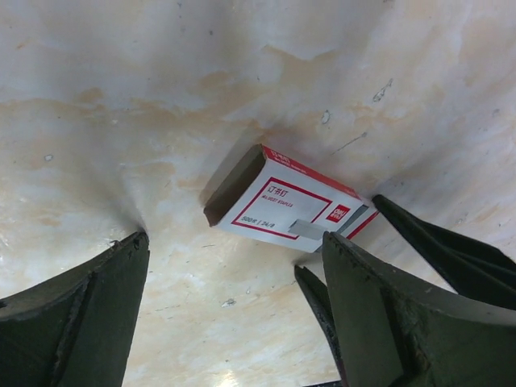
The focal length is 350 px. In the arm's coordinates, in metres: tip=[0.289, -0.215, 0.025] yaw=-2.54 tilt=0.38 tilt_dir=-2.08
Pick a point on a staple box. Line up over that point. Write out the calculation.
Staple box: at (281, 205)
Going straight down, the gripper lands at: (232, 234)
Offset right in the image ~ 0.022 m
Offset up in the image ~ 0.012 m
Image right, in the arm's axes = (cos(yaw), sin(yaw)) = (cos(-2.54), sin(-2.54)) = (-0.824, -0.566)
Image up, in the arm's axes = (-sin(yaw), cos(yaw)) = (0.566, -0.824)
Move = offset right * image right + offset up * image up = 0.022 * (-0.824, -0.566) + 0.012 * (0.566, -0.824) = (-0.011, -0.022) m
New position = tip + move = (0.289, -0.215) + (-0.011, -0.022) = (0.278, -0.237) m
Distance to move = sqrt((-0.011)**2 + (-0.022)**2) = 0.025 m
Lined up before the move (within 0.02 m)? 0.025 >= 0.02, so no
